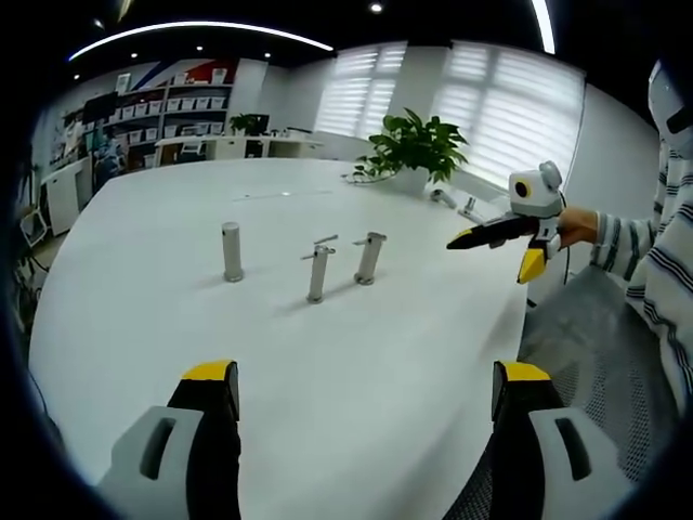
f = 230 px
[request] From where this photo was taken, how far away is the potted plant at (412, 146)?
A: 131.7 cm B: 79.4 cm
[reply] B
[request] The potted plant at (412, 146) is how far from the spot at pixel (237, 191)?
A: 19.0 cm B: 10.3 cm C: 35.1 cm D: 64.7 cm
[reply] D
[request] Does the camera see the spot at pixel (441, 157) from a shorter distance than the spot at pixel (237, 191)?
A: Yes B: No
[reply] B
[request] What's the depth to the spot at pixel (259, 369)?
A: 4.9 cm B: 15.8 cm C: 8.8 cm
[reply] B
